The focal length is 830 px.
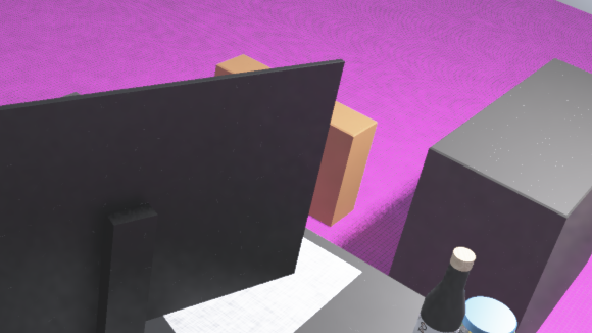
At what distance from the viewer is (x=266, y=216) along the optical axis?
44.70 inches

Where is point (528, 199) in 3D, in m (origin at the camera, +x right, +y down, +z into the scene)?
(0.535, 0.076, 1.895)

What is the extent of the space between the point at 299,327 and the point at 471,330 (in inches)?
10.23

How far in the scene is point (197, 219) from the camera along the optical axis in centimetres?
105.9

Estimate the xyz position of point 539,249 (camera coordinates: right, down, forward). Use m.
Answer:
(0.570, 0.195, 1.923)

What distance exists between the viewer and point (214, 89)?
957mm

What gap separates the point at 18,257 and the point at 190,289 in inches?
10.48

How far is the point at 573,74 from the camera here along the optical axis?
2.56 metres

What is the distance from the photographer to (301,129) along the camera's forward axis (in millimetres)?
1080

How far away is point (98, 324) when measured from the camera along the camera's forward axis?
104.9 centimetres

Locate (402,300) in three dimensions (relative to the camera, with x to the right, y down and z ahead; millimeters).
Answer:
(176, 222, 1363)

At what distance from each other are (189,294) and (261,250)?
0.388ft

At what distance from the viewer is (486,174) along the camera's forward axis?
1.94 metres

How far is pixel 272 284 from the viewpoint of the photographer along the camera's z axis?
1.34 m

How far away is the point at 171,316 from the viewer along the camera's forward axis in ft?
4.06
